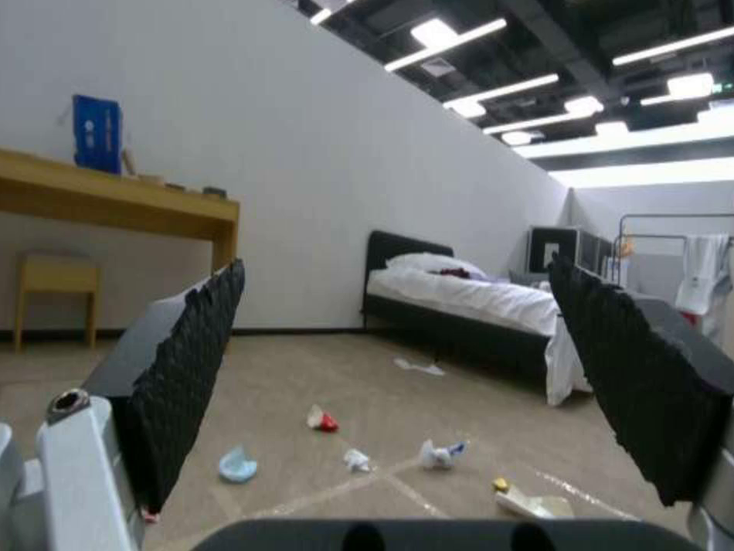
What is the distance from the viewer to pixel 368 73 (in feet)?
12.29

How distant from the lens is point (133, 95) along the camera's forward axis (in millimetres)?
2475

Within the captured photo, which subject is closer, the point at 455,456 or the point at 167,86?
the point at 455,456

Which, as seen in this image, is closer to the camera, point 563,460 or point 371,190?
point 563,460

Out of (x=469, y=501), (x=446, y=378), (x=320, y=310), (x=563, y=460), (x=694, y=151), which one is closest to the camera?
(x=469, y=501)

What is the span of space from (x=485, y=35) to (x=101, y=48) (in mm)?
5641

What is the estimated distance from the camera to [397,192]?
411.2 cm

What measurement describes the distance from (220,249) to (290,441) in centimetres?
154.5

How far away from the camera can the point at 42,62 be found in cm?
217.2

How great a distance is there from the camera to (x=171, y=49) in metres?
2.60

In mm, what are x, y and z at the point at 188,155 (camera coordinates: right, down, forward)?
(-1298, -658, 2730)

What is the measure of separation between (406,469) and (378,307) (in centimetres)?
233.0

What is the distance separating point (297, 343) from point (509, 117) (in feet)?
23.19

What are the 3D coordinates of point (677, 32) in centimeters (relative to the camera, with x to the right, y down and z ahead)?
(462.0, -271.0, 549.3)

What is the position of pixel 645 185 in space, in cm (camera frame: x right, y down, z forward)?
(452.0, -109.0, 598.6)

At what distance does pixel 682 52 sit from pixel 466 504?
7221 mm

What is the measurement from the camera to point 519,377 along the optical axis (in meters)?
2.98

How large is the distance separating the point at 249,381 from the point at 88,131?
1336 mm

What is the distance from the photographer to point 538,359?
251.6 cm

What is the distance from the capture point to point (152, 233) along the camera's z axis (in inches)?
102.97

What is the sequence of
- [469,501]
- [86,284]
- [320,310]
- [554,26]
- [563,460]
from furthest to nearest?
[554,26], [320,310], [86,284], [563,460], [469,501]

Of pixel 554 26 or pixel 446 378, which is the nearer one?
pixel 446 378

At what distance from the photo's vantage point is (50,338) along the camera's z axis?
89.65 inches
